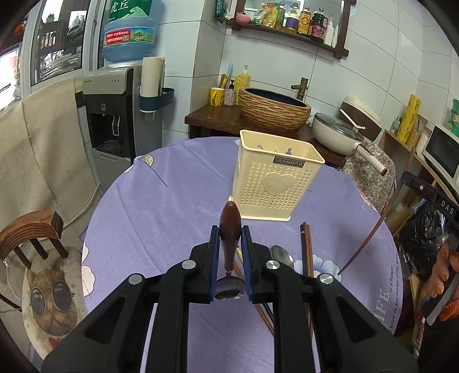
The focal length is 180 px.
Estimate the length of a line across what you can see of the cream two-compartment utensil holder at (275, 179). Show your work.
Real size ≈ 16.6 cm
Edge pixels: (270, 220), (283, 137)
Apparent size = √((283 − 270)² + (220 − 137)²) = 84 px
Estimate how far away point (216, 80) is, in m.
1.009
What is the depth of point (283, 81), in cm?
94.9
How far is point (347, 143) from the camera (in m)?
0.639
